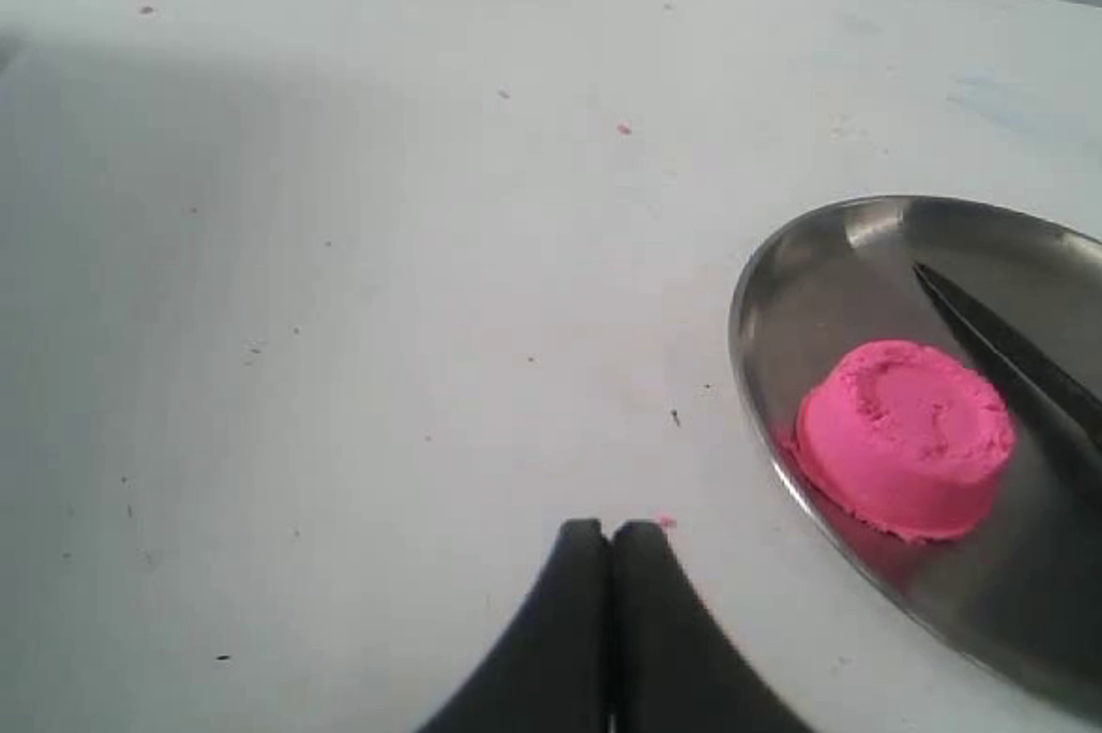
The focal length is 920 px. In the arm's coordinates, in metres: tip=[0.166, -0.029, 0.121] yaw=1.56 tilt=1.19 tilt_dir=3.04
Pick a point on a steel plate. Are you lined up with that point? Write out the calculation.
Steel plate: pixel (790, 271)
Going straight down, the gripper lands: below the image
Gap right in the image: about 0.110 m
Gap up in the image: about 0.246 m
Image right, in the arm's axes = (cos(yaw), sin(yaw)) = (cos(1.56), sin(1.56)) = (0.011, 1.000)
Image up, in the arm's axes = (-sin(yaw), cos(yaw)) = (-1.000, 0.011)
Move = gap right * image right + gap up * image up = 0.110 * (0.011, 1.000) + 0.246 * (-1.000, 0.011) = (-0.245, 0.113) m
Target = tip + move = (0.166, -0.029) + (-0.245, 0.113) = (-0.079, 0.084) m
Length of the move = sqrt((-0.245)^2 + 0.113^2) = 0.270 m
Lined up (within 0.02 m)? 0.270 >= 0.02, so no
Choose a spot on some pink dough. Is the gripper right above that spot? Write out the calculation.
Pink dough: pixel (903, 436)
Going straight down, the gripper lands: below the image
Gap right in the image: about 0.123 m
Gap up in the image: about 0.135 m
Image right, in the arm's axes = (cos(yaw), sin(yaw)) = (cos(1.56), sin(1.56)) = (0.011, 1.000)
Image up, in the arm's axes = (-sin(yaw), cos(yaw)) = (-1.000, 0.011)
Move = gap right * image right + gap up * image up = 0.123 * (0.011, 1.000) + 0.135 * (-1.000, 0.011) = (-0.134, 0.124) m
Target = tip + move = (0.166, -0.029) + (-0.134, 0.124) = (0.032, 0.095) m
Length of the move = sqrt((-0.134)^2 + 0.124^2) = 0.183 m
Lined up (within 0.02 m)? 0.183 >= 0.02, so no
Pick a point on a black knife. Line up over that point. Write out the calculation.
Black knife: pixel (1025, 356)
Going straight down, the gripper lands: below the image
Gap right in the image: about 0.212 m
Gap up in the image: about 0.219 m
Image right, in the arm's axes = (cos(yaw), sin(yaw)) = (cos(1.56), sin(1.56)) = (0.011, 1.000)
Image up, in the arm's axes = (-sin(yaw), cos(yaw)) = (-1.000, 0.011)
Move = gap right * image right + gap up * image up = 0.212 * (0.011, 1.000) + 0.219 * (-1.000, 0.011) = (-0.217, 0.214) m
Target = tip + move = (0.166, -0.029) + (-0.217, 0.214) = (-0.051, 0.185) m
Length of the move = sqrt((-0.217)^2 + 0.214^2) = 0.305 m
Lined up before moving (within 0.02 m)? 0.305 >= 0.02, so no
